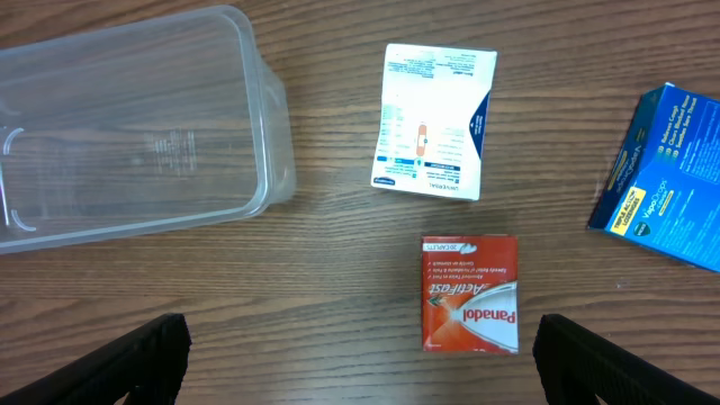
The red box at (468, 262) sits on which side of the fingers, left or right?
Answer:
My answer: right.
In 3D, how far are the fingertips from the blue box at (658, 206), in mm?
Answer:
Something like 267 mm.
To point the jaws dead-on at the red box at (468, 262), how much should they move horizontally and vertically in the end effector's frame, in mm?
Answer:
The sideways and vertical offset from the gripper's axis to the red box at (468, 262) is 82 mm to the right and 83 mm down.
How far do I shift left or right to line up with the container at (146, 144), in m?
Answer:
0.197 m to the left or so.
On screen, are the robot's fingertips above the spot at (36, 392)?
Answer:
Yes.
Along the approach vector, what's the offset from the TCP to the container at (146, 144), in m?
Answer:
It's 0.256 m.
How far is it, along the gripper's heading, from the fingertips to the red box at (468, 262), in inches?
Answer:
Estimated 6.2 in.
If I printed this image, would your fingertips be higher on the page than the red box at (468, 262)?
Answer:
No.
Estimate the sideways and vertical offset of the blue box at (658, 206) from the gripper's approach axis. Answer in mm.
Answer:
The gripper should go 211 mm to the right and 38 mm down.
